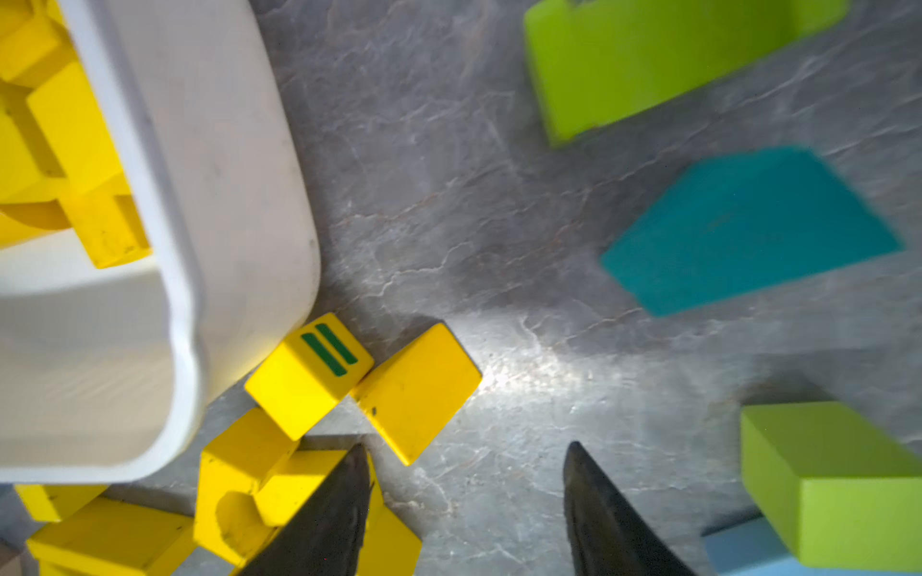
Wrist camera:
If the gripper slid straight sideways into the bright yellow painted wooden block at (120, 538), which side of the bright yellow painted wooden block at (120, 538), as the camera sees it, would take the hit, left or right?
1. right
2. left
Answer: 1.
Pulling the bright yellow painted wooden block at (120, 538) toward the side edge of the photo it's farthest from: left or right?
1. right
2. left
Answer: 1.
